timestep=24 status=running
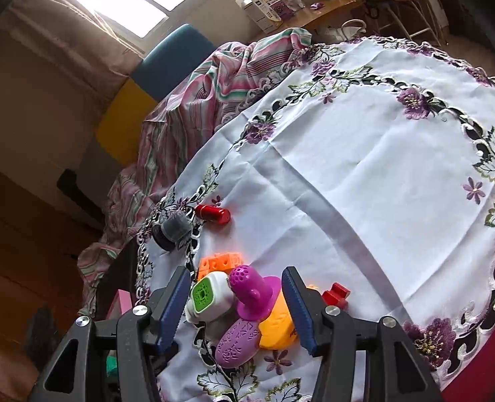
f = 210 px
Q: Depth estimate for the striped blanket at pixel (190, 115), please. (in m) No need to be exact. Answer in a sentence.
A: Its depth is about 0.52 metres.
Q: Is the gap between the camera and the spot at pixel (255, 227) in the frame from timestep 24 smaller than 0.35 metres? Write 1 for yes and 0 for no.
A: 1
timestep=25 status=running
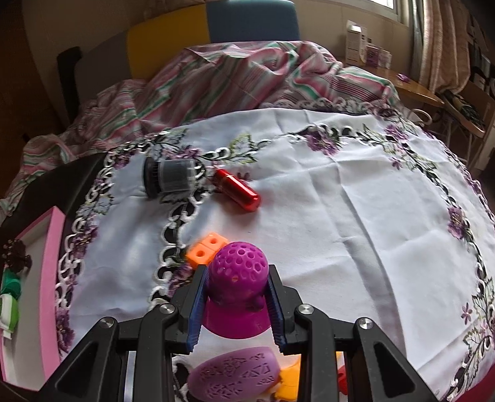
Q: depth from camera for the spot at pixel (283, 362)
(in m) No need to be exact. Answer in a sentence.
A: Its depth is about 0.13 metres.
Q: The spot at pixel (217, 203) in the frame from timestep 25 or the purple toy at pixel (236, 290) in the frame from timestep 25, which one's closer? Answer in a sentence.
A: The purple toy at pixel (236, 290) in the frame from timestep 25 is closer to the camera.
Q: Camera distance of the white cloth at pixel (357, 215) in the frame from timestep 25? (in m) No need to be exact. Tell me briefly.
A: 0.23 metres from the camera.
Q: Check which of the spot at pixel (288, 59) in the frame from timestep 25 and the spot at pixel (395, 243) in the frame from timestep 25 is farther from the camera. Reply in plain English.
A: Looks like the spot at pixel (288, 59) in the frame from timestep 25.
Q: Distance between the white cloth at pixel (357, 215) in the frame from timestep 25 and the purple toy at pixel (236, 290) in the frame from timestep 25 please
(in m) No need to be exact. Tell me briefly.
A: approx 0.20 metres
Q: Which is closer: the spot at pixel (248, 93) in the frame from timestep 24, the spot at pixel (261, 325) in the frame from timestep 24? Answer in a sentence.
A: The spot at pixel (261, 325) in the frame from timestep 24 is nearer the lens.
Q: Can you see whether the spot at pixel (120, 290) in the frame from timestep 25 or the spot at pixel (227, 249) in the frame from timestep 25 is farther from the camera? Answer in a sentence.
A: The spot at pixel (120, 290) in the frame from timestep 25, it's more distant.
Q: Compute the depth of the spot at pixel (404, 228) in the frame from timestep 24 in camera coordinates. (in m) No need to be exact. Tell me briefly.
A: Close to 0.15 metres.
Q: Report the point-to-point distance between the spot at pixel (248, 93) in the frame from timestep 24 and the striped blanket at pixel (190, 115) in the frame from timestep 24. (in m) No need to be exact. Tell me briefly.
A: About 0.18 metres, straight-line.
